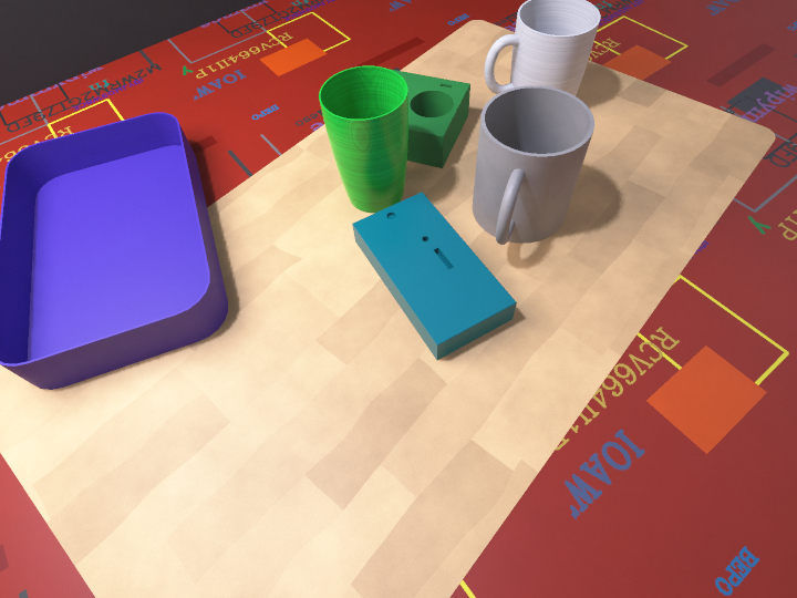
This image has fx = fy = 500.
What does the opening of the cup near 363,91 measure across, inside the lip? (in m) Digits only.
0.068

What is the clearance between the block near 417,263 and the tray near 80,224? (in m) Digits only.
0.120

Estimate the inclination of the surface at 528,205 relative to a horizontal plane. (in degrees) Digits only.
90

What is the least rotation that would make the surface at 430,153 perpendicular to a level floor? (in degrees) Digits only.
0

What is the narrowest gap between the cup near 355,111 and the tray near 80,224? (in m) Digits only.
0.126

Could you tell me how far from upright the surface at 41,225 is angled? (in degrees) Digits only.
90

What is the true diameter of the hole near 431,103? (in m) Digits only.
0.043

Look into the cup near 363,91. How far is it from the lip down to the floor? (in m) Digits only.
0.106

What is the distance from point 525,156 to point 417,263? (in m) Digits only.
0.114

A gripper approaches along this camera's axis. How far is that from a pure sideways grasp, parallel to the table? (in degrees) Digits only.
57

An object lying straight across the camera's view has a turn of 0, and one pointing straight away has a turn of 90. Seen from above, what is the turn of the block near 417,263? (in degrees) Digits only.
60

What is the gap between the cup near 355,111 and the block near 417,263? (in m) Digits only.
0.014

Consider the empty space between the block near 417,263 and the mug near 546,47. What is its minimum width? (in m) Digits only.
0.157

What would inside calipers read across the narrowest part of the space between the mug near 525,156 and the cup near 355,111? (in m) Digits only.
0.058

